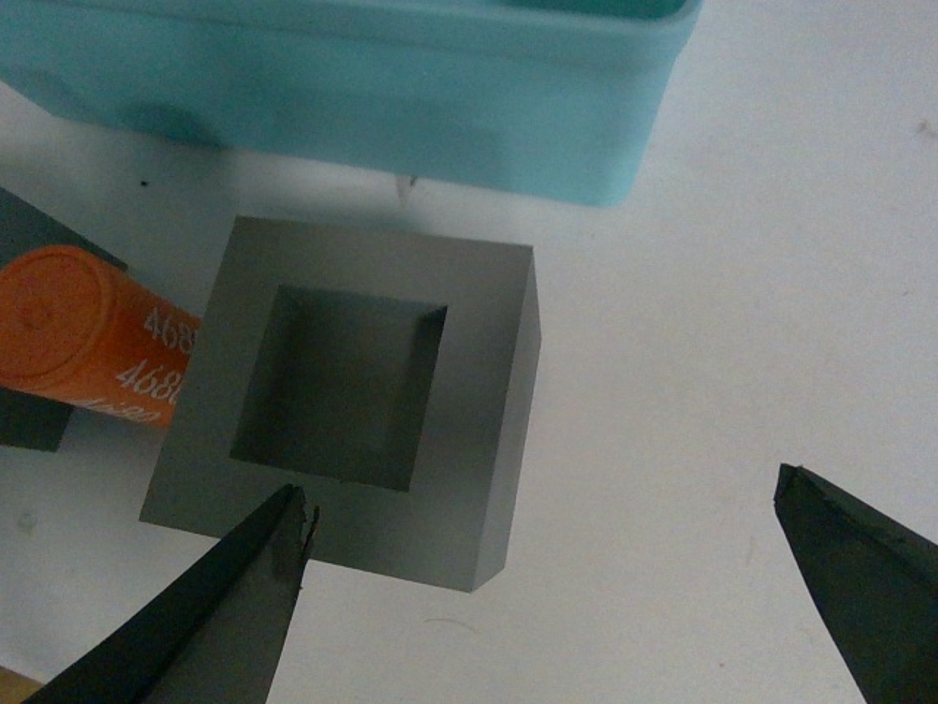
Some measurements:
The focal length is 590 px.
[request] In cm, how far is the cylinder from the fingertips along x, y and z, given camera axes x right, y down, z forward? Positive values mean it lies in that axis's positive direction from the fingertips.
[reply] (-11.9, -2.6, 6.9)
